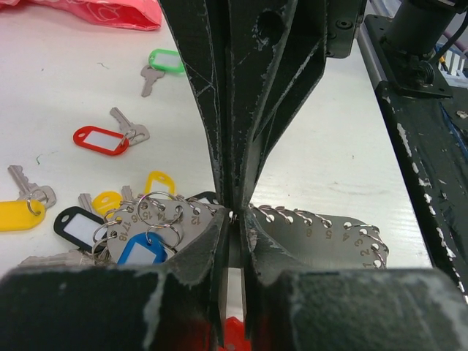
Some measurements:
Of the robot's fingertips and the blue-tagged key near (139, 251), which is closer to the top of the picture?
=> the robot's fingertips
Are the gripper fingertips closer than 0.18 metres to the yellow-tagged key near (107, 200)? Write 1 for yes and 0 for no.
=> 1
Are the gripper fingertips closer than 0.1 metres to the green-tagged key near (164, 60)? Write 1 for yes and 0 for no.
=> 0
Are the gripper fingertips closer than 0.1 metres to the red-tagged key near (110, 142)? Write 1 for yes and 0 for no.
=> 0
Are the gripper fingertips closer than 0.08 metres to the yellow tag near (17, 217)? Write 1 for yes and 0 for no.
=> 0
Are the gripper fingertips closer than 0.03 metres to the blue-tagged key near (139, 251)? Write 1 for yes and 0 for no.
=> 0
